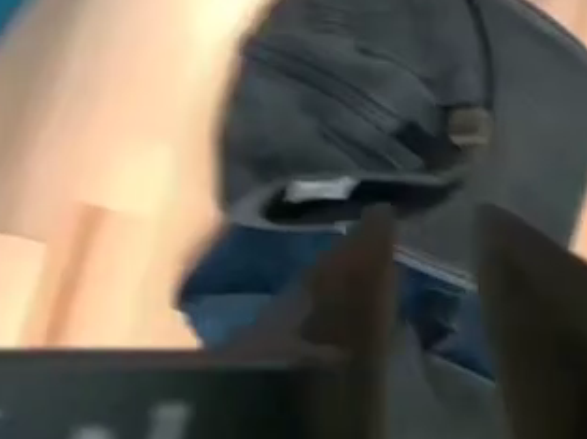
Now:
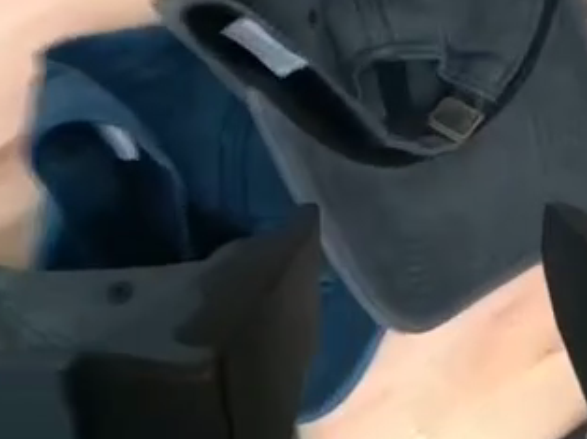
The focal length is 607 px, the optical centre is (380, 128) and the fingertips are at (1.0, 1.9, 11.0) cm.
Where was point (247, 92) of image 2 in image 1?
[335, 226]
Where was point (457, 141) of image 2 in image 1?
[482, 141]
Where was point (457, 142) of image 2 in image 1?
[484, 142]
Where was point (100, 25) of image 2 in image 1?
[194, 246]
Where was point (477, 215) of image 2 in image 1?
[533, 176]
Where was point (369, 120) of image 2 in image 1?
[417, 178]
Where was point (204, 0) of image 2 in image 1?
[269, 196]
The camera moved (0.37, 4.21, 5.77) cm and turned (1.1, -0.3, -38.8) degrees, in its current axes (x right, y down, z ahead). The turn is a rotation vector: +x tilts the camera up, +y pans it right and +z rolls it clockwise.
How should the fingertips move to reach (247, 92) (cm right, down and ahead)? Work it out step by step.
In image 1: (335, 226)
Lens distortion: small
Without the rotation = (335, 226) rotated by (-1.1, 0.3, 38.8) degrees = (282, 188)
Disparity in y = 188 - 92 = 96 px
Pixels from centre = 188 - 128 = 60 px
Depth = (focal length · move down - pixels from centre · move ahead) / disparity = (607 · 4.21 - 60 · 5.77) / 96 = (2555.47 - 346.2) / 96 = 2209.27 / 96 = 23.0 cm
Right of the camera = (x - centre x) · depth / focal length = (247 - 380) · 23.0 / 607 = -5.0 cm
Down from the camera = (y - centre y) · depth / focal length = (92 - 128) · 23.0 / 607 = -1.4 cm
Offset = (right, down, depth) - fingertips = (-5.0, -1.4, 23.0) - (1.0, 1.9, 11.0) = (-6.0, -3.3, 12.0) cm
Would closing now pinch that exact spot? no
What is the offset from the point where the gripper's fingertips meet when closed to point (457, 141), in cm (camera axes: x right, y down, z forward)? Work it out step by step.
In image 1: (482, 141)
Lens distortion: small
Without the rotation = (482, 141) rotated by (-1.1, 0.3, 38.8) degrees = (451, 214)
Disparity in y = 214 - 141 = 73 px
Pixels from centre = 214 - 128 = 86 px
Depth = (focal length · move down - pixels from centre · move ahead) / disparity = (607 · 4.21 - 86 · 5.77) / 73 = (2555.47 - 496.22) / 73 = 2059.25 / 73 = 28.2 cm
Right of the camera = (x - centre x) · depth / focal length = (457 - 380) · 28.2 / 607 = 3.6 cm
Down from the camera = (y - centre y) · depth / focal length = (141 - 128) · 28.2 / 607 = 0.6 cm
Offset = (right, down, depth) - fingertips = (3.6, 0.6, 28.2) - (1.0, 1.9, 11.0) = (2.6, -1.3, 17.2) cm
Would closing now pinch that exact spot? no
